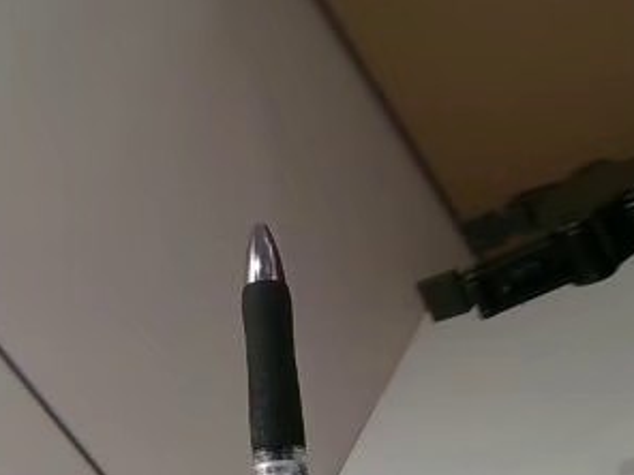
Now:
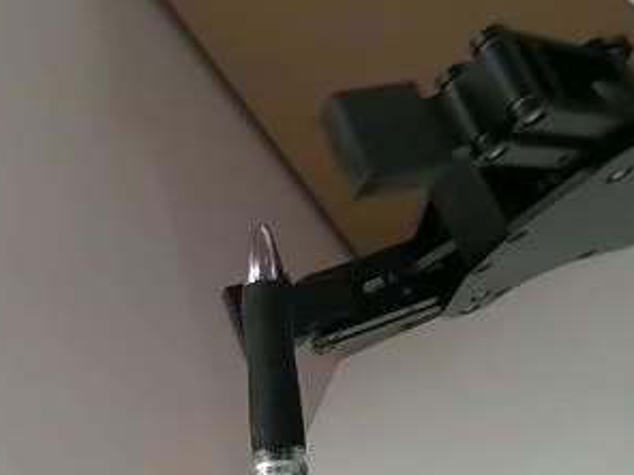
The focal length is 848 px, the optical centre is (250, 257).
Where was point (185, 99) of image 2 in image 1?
[292, 36]
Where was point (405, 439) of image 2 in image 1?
[494, 397]
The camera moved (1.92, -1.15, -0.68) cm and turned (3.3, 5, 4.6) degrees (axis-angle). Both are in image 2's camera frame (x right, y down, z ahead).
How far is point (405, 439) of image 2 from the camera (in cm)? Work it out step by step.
Match in image 1: (494, 397)
Lens distortion: small
Without the rotation = (494, 397) rotated by (-3.3, -5, -4.6) degrees = (430, 427)
Parallax in x = 430 - 405 = 25 px
Pixels from centre = 430 - 250 = 180 px
Depth = (focal length × move right - pixels from centre × move ahead) / parallax = (848 × 1.92 - 180 × (-0.68)) / 25 = (1628.16 - (-122.4)) / 25 = 1750.56 / 25 = 70.0 cm
